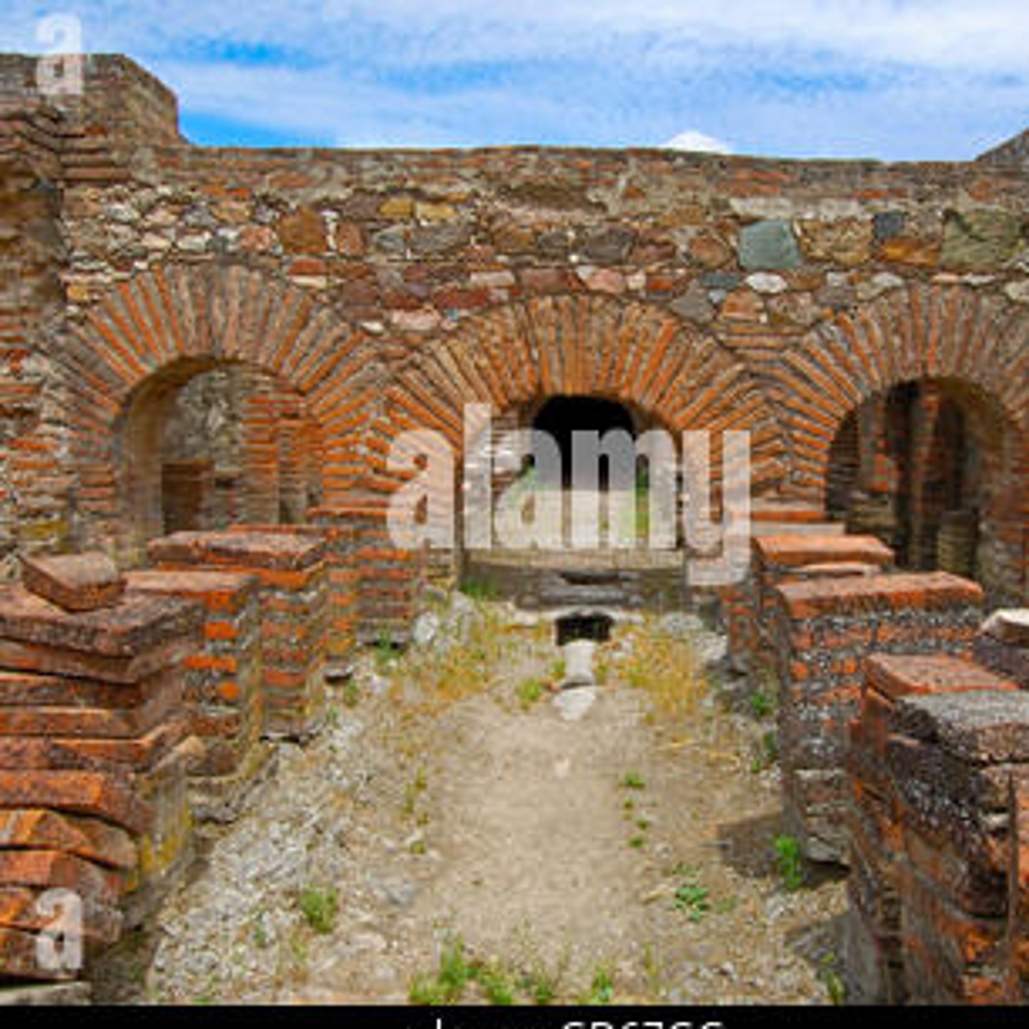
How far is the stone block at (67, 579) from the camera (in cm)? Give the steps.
Edges: (23, 586), (125, 580)
Actual size ≈ 29.4 cm
Size in the image = √((125 − 23)² + (586 − 580)²) = 102 px
Focal length ≈ 920 px
Depth = focal length × actual size / size in the image = 920 × 29.4 / 102 = 265.2 cm
